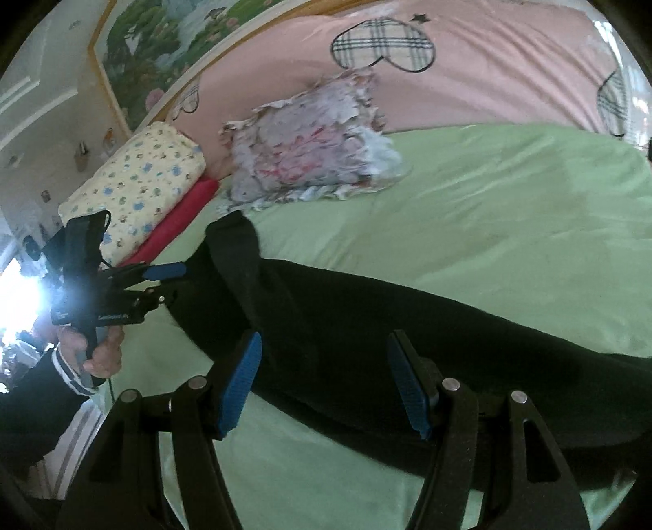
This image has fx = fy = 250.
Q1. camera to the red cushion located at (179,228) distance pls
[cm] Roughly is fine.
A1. 65 cm

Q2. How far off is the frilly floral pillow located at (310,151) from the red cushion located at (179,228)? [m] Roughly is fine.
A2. 0.46 m

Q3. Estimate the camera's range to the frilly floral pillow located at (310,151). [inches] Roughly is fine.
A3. 18 in

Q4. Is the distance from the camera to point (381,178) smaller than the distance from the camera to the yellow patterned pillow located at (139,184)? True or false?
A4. True

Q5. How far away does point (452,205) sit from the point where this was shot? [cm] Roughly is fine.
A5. 30 cm

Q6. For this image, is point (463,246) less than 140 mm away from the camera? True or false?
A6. False

